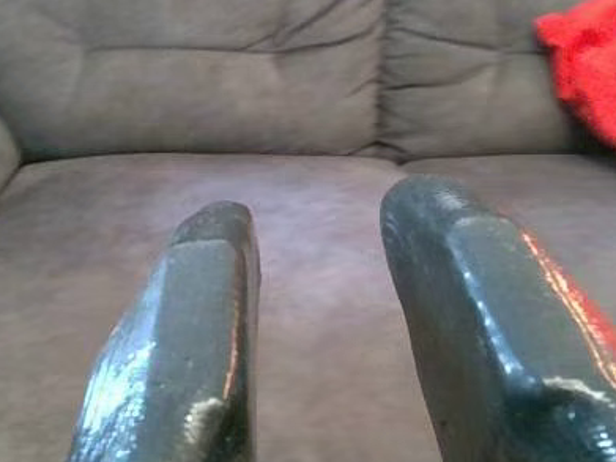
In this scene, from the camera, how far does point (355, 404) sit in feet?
1.36

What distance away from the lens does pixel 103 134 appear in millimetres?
738

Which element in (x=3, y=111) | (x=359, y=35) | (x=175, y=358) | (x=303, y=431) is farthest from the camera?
(x=359, y=35)

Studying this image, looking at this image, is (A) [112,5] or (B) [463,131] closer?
(A) [112,5]

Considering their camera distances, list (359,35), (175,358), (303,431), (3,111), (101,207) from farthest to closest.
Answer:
1. (359,35)
2. (3,111)
3. (101,207)
4. (303,431)
5. (175,358)

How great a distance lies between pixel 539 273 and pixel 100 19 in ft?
2.43

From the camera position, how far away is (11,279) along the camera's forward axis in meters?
0.48

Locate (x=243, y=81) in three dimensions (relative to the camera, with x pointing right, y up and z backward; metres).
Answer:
(-0.079, 0.182, -0.767)

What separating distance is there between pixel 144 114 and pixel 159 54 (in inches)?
2.86

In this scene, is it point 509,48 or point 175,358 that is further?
point 509,48

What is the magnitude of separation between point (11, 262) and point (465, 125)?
1.916 feet

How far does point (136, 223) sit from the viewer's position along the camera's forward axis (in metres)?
0.56

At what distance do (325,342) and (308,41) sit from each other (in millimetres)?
467

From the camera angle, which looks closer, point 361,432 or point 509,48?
point 361,432

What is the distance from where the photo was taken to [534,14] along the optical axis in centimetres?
83.0

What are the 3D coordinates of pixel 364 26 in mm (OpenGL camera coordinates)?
(71, 260, -811)

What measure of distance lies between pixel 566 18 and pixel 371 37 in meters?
0.25

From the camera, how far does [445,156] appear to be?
0.84 meters

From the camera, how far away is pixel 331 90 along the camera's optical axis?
0.81m

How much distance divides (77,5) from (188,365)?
74.5 cm

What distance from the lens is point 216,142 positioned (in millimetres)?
770

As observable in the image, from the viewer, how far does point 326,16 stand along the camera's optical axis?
793 mm

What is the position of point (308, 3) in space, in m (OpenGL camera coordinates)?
(-0.001, 0.280, -0.782)
